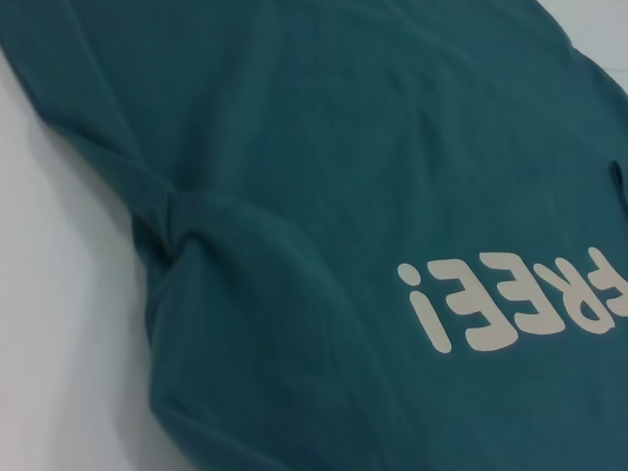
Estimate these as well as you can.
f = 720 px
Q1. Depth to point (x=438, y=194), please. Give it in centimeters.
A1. That's 41.5 centimeters.

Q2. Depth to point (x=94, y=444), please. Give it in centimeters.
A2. That's 24.0 centimeters.

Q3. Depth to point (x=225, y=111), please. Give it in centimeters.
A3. That's 38.0 centimeters.

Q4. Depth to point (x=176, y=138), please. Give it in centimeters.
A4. That's 35.0 centimeters.

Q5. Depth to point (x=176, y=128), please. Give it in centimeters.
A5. That's 35.5 centimeters.

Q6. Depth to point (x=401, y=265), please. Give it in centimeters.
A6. That's 35.9 centimeters.

